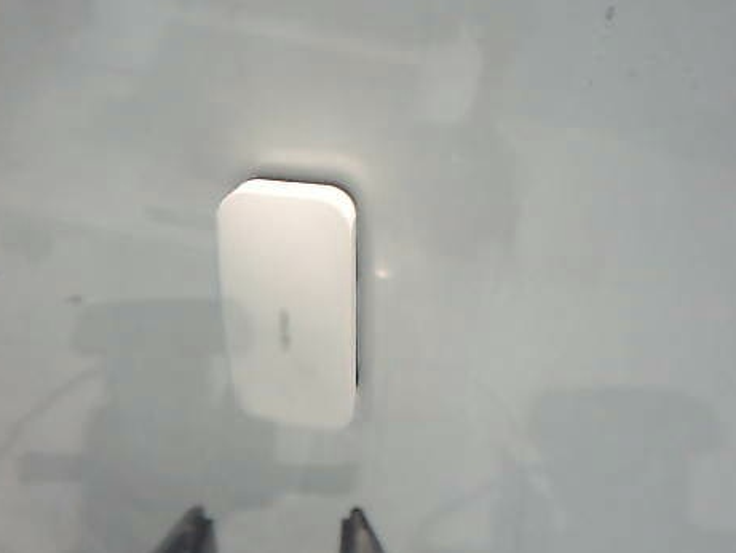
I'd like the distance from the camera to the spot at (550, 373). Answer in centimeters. approx. 35.8 centimeters
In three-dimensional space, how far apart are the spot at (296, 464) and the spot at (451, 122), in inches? approx. 8.8 inches
